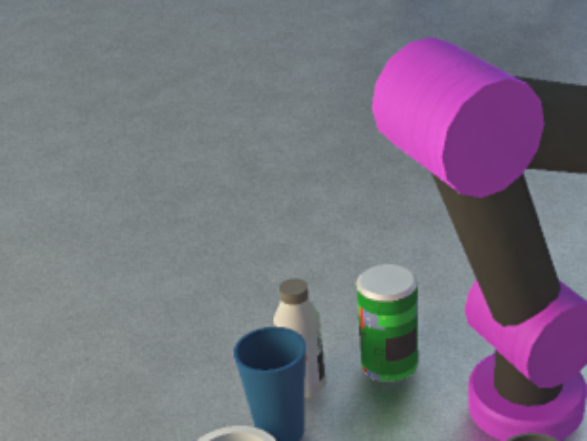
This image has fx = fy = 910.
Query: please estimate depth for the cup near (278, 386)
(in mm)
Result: Looks like 887 millimetres.
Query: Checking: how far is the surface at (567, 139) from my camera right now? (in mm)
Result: I'd estimate 721 millimetres.
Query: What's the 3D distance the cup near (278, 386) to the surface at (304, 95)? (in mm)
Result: It's about 905 millimetres.
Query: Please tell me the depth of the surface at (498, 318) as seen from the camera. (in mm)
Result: Depth: 859 millimetres.
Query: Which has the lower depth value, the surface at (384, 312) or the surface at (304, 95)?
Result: Looks like the surface at (384, 312).
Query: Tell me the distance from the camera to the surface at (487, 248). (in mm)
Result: About 781 millimetres.
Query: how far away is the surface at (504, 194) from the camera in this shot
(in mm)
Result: Its depth is about 745 millimetres.
